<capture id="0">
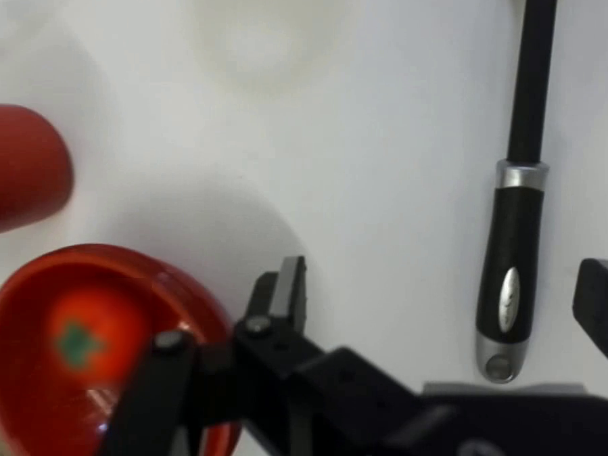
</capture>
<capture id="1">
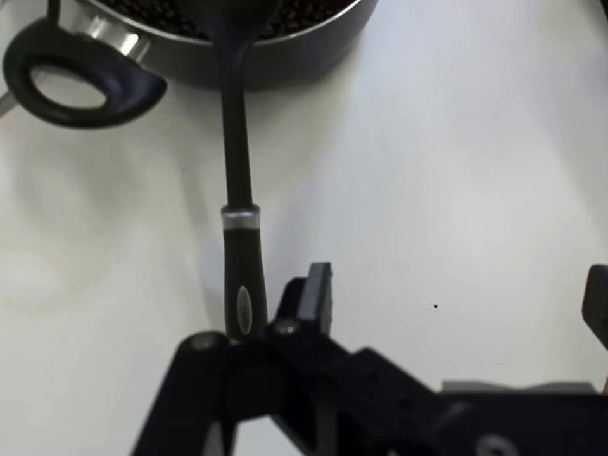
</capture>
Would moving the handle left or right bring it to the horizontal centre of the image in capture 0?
Left.
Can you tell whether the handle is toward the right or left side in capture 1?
Left.
